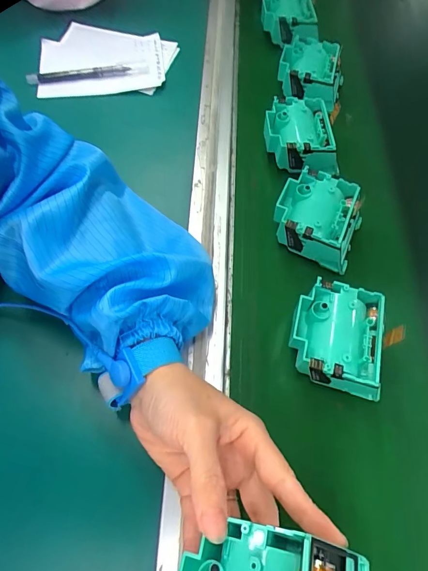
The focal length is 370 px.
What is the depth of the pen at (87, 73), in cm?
46.3
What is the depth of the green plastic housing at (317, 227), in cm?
34.5
